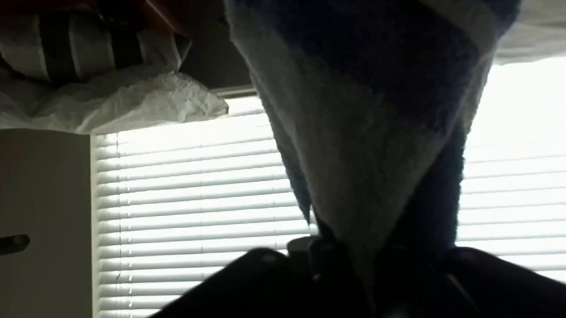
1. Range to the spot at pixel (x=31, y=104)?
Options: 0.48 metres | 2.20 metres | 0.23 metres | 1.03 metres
1.03 metres
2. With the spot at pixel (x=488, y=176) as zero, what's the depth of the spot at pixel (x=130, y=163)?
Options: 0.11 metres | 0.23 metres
0.23 metres
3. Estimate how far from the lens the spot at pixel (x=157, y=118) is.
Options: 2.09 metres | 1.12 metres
1.12 metres
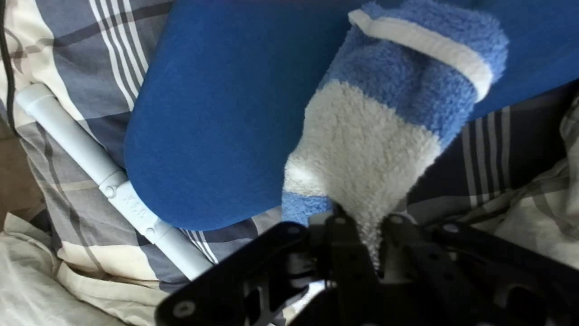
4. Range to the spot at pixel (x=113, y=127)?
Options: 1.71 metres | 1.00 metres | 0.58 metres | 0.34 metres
0.34 metres
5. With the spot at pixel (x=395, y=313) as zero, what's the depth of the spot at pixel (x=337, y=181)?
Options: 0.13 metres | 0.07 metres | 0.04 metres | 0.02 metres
0.07 metres
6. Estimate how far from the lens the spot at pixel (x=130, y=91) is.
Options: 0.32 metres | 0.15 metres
0.32 metres
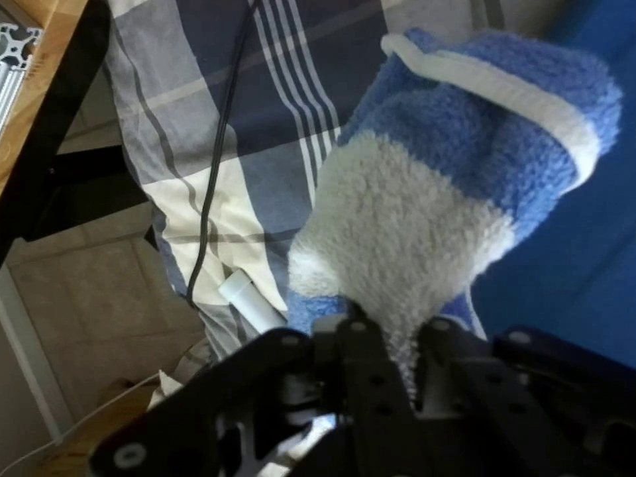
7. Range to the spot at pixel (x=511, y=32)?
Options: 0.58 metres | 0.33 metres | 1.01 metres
0.33 metres
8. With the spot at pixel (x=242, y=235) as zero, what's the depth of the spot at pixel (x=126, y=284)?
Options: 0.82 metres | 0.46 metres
0.82 metres
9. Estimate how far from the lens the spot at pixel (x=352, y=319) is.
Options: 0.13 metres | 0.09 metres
0.13 metres
